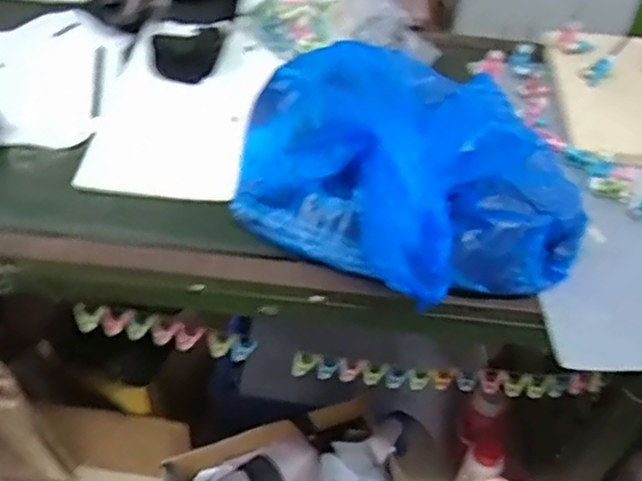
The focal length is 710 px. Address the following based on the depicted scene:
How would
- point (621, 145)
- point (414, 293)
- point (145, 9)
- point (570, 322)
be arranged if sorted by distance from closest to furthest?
point (414, 293) < point (570, 322) < point (621, 145) < point (145, 9)

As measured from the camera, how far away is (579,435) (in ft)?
4.194

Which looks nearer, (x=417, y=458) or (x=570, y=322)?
(x=570, y=322)

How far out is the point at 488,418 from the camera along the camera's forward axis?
4.290 feet

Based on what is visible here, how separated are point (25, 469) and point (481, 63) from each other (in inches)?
41.72

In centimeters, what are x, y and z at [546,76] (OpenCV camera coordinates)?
(35.2, -25.6, 109.0)

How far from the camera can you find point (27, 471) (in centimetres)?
130.5

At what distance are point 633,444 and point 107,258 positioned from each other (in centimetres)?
100.9

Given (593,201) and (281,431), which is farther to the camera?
(281,431)

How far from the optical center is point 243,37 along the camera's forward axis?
3.608 feet

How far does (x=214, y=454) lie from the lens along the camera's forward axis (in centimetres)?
121.3

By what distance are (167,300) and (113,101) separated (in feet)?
1.131

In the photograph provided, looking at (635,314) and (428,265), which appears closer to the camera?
(428,265)

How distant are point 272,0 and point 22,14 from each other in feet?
1.395

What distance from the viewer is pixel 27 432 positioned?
109.5 cm

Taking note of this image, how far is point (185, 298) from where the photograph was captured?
2.720 ft

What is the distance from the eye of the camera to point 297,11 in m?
1.098

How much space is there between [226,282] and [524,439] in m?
0.787

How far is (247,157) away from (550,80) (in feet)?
1.654

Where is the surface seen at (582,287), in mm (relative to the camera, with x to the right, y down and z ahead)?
(305, 55, 815)

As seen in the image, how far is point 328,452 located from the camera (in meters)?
1.296

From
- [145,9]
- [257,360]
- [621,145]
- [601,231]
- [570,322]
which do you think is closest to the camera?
[570,322]

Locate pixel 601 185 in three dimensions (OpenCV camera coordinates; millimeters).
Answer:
(373, -73, 927)
